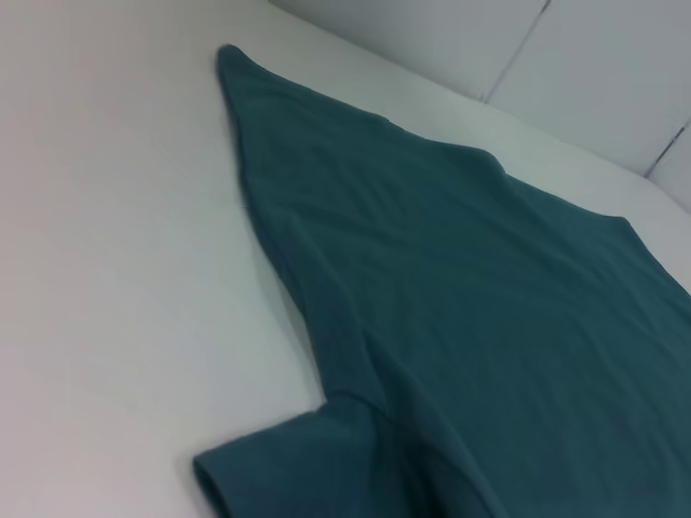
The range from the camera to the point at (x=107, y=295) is 276 millimetres.
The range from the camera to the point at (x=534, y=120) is 1094 millimetres.
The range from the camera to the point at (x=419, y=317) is 383 millimetres.
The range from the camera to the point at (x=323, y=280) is 358 millimetres.
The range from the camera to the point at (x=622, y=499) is 330 millimetres.
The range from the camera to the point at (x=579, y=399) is 396 millimetres.
